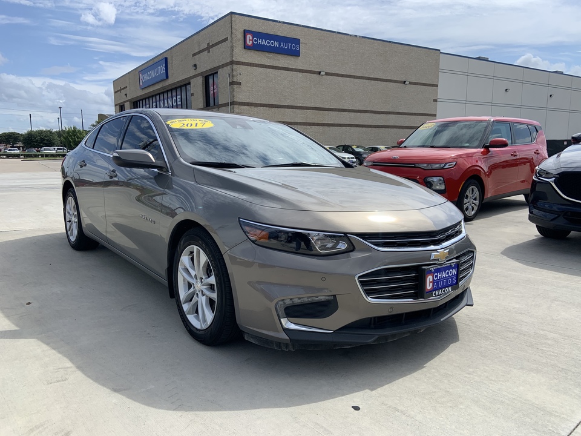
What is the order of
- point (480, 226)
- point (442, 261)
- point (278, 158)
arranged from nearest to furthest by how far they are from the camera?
point (442, 261) < point (278, 158) < point (480, 226)

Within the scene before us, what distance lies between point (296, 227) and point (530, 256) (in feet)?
13.3

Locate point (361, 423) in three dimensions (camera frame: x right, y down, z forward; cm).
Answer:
(34, 99, 220)

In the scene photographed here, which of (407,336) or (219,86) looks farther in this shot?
(219,86)

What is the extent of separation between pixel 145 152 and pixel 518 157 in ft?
23.8

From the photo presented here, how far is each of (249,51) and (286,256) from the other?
24525 millimetres

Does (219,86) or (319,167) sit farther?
(219,86)

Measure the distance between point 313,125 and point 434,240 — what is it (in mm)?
25731

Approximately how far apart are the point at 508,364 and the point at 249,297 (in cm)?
165

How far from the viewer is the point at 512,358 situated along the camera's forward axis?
289 centimetres

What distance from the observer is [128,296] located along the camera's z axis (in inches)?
156

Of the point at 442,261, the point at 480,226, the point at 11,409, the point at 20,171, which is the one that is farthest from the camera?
the point at 20,171

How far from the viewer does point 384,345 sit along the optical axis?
3.05 m

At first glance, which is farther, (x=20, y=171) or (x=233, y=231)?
(x=20, y=171)

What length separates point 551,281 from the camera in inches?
176

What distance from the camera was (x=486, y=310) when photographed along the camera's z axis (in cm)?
368

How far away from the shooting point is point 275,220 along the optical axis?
256 cm

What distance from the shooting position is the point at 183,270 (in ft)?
10.3

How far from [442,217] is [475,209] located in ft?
16.9

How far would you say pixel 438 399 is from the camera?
2416mm

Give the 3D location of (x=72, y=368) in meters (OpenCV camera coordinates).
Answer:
(-1.30, 0.90, 2.72)

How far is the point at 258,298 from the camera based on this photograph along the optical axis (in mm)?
2547

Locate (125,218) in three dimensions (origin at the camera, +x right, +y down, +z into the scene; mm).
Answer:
(-1419, 3, 3928)
